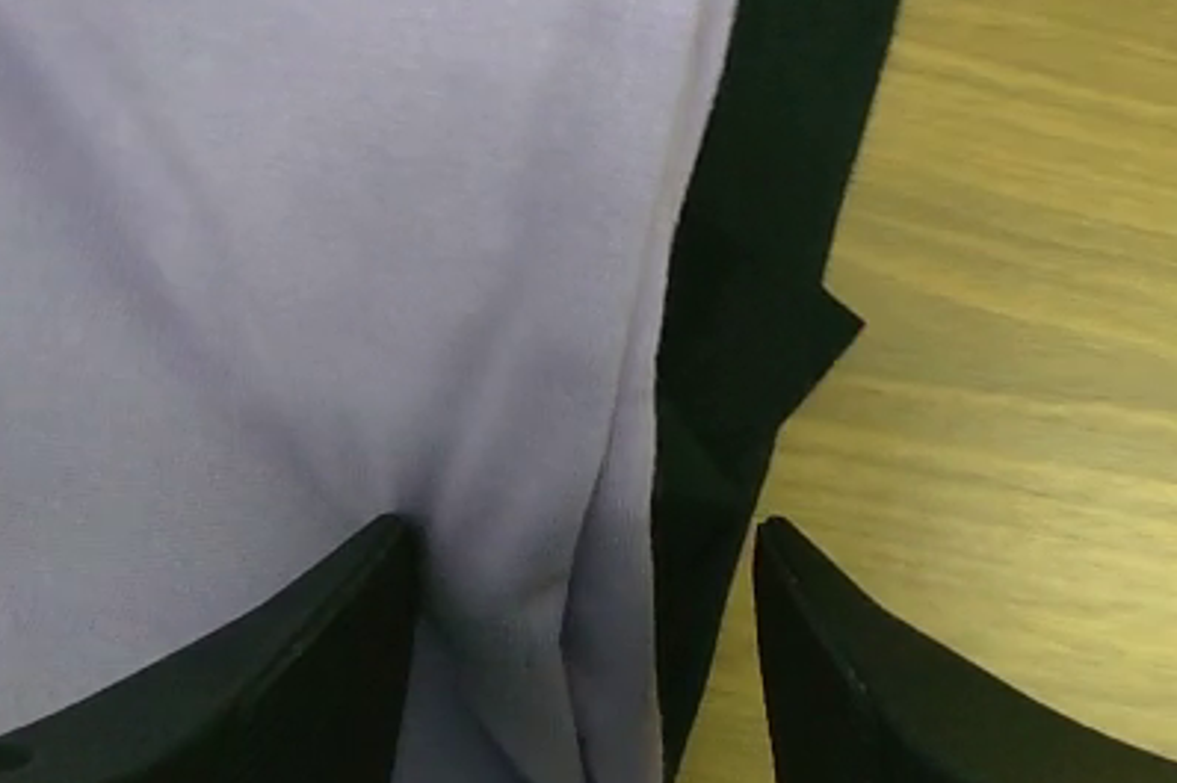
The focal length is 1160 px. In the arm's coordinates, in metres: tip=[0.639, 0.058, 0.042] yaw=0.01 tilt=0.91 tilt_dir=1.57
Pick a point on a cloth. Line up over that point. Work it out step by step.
Cloth: pixel (196, 72)
Going straight down, the gripper lands at: (584, 526)
Gap right in the picture ≈ -0.047 m
Gap up in the picture ≈ 0.056 m
Picture right, in the arm's axes = (cos(yaw), sin(yaw)) = (cos(0.01), sin(0.01)) = (1.000, 0.010)
Picture up, in the arm's axes = (-sin(yaw), cos(yaw)) = (-0.010, 1.000)
Move = gap right × picture right + gap up × picture up = -0.047 × (1.000, 0.010) + 0.056 × (-0.010, 1.000) = (-0.048, 0.056) m
New position = tip + move = (0.639, 0.058) + (-0.048, 0.056) = (0.591, 0.114) m
Distance to move = √((-0.048)² + 0.056²) = 0.074 m
Lined up before moving (within 0.02 m)? 0.074 ≥ 0.02, so no
